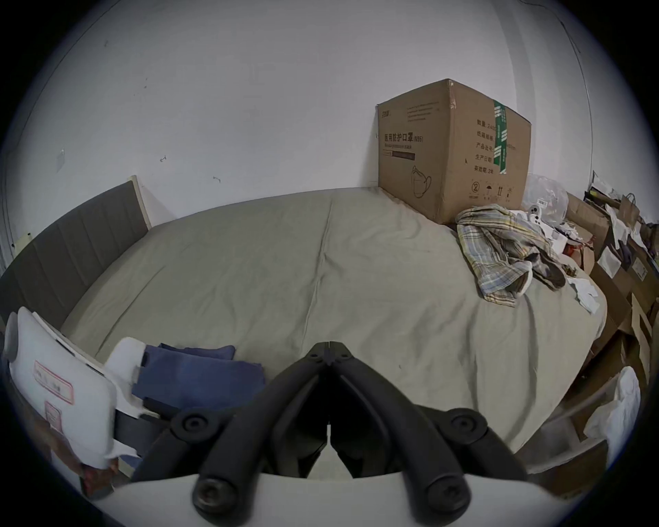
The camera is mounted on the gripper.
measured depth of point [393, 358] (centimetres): 23
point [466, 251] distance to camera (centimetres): 41
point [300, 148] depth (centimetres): 91
